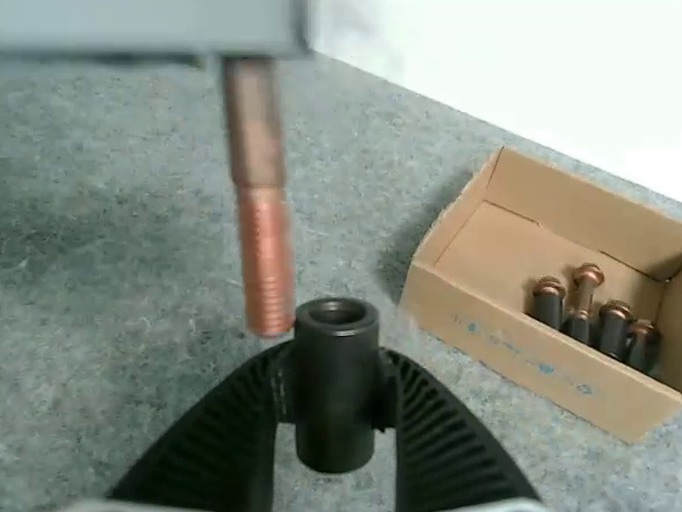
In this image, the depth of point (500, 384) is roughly 29.8 centimetres.
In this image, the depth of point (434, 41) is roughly 49.2 centimetres.
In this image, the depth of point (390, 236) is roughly 37.7 centimetres.
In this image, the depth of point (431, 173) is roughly 43.8 centimetres.
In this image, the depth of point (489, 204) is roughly 41.4 centimetres.
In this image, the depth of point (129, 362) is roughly 28.4 centimetres.
